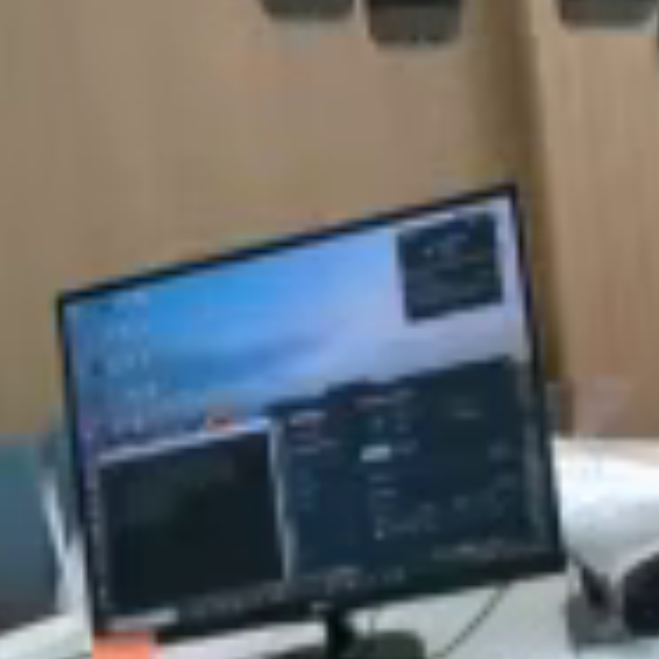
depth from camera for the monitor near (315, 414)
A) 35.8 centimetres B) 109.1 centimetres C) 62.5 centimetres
B)
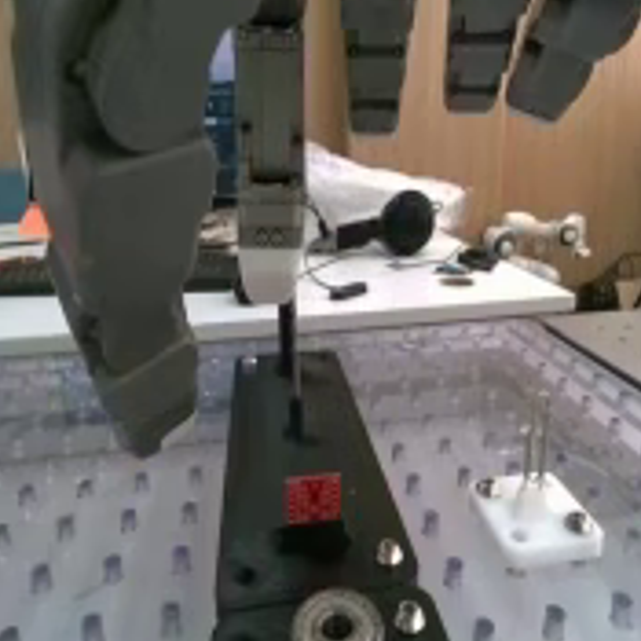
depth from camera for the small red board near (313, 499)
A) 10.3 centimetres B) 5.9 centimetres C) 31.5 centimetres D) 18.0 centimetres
D)
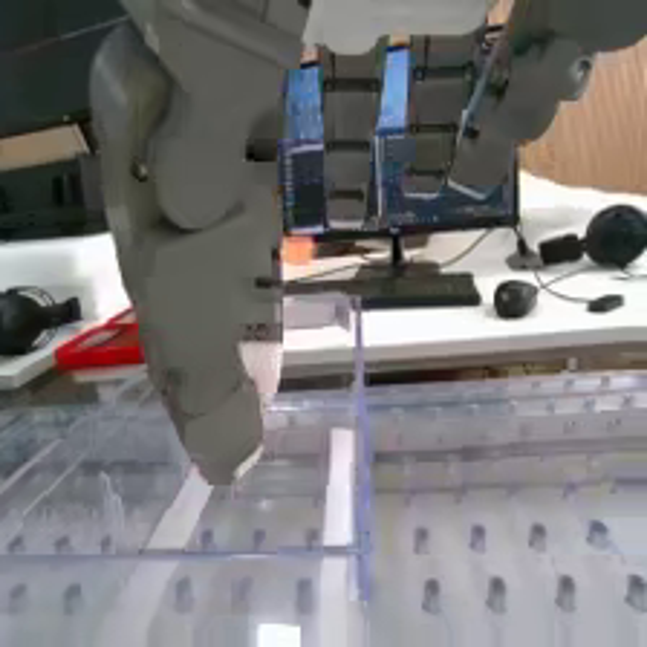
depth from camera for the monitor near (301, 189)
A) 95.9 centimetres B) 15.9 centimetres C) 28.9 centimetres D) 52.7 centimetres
A)
